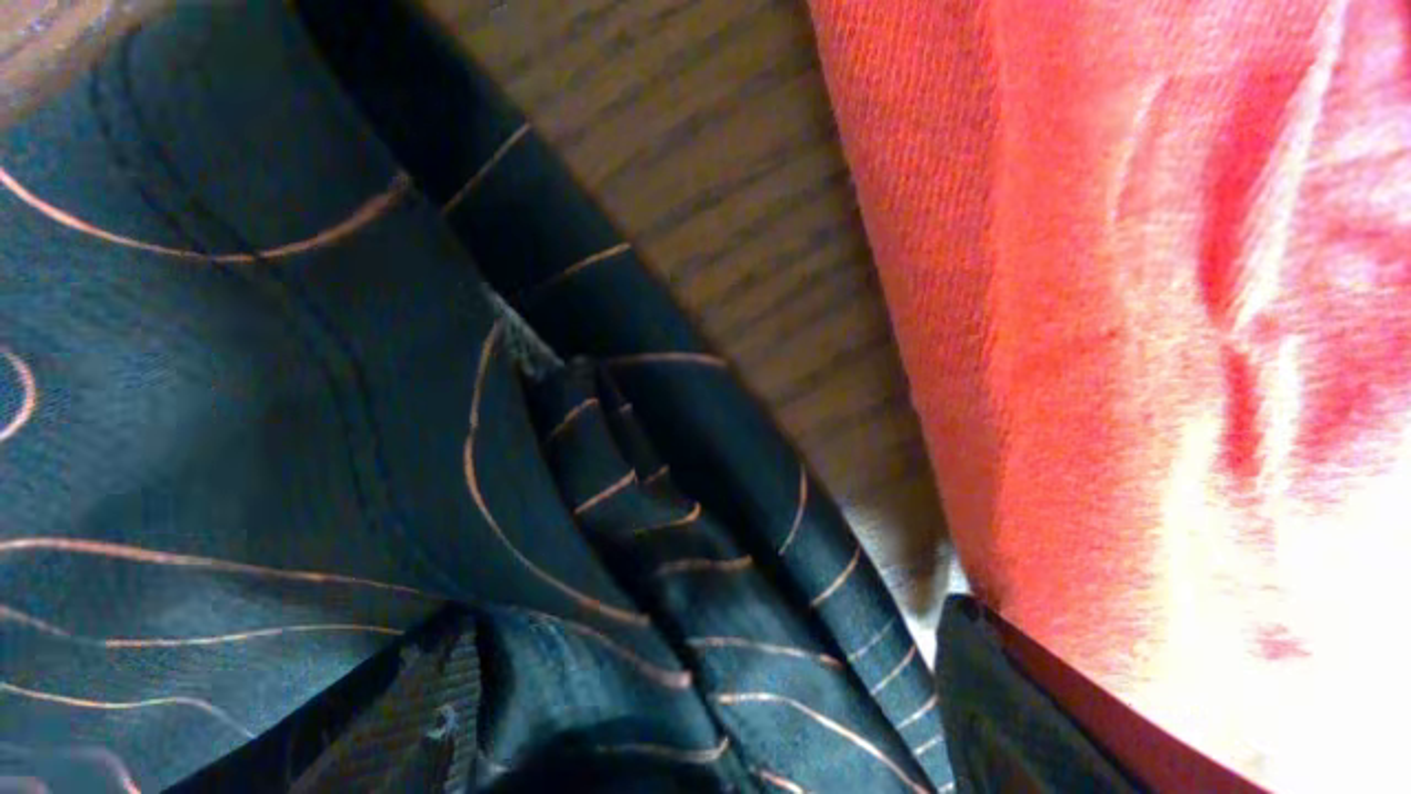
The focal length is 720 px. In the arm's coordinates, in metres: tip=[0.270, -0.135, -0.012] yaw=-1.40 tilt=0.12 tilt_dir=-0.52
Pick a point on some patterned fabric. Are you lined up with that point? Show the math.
Patterned fabric: pixel (316, 459)
Spot straight below the gripper: (697, 656)
Offset right in the image ≈ -0.042 m
Offset up in the image ≈ 0.031 m
Image right, in the arm's axes = (cos(yaw), sin(yaw)) = (cos(-1.40), sin(-1.40)) = (0.170, -0.985)
Image up, in the arm's axes = (-sin(yaw), cos(yaw)) = (0.985, 0.170)
Move = offset right * image right + offset up * image up = -0.042 * (0.170, -0.985) + 0.031 * (0.985, 0.170) = (0.023, 0.047) m
Target = tip + move = (0.270, -0.135) + (0.023, 0.047) = (0.293, -0.088) m
Distance to move = sqrt(0.023^2 + 0.047^2) = 0.052 m
Lined up (within 0.02 m)? 0.052 >= 0.02, so no
